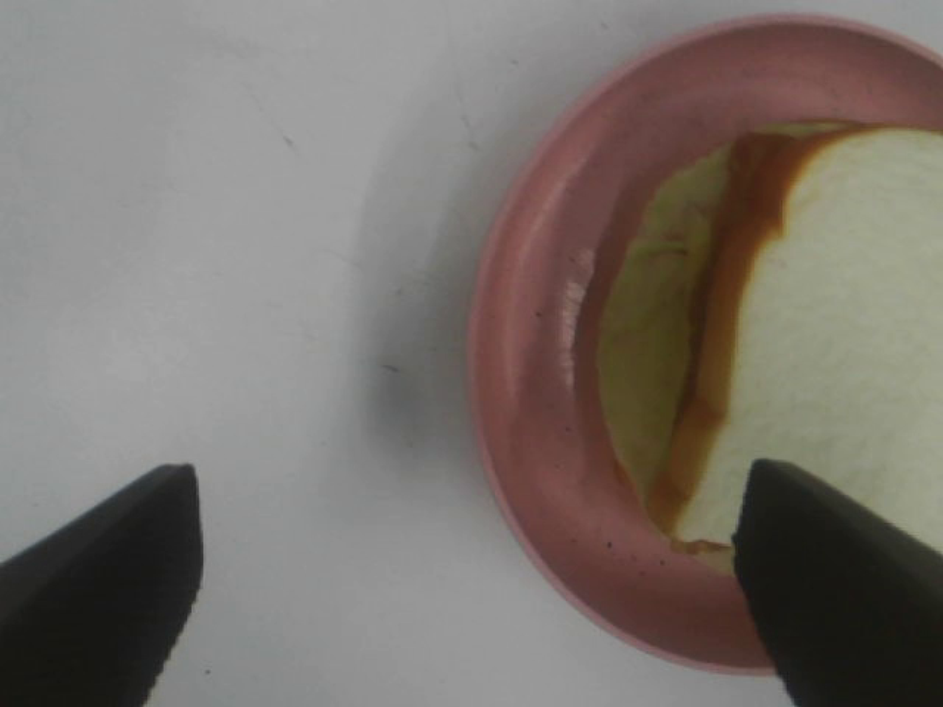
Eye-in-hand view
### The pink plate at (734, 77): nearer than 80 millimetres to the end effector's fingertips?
no

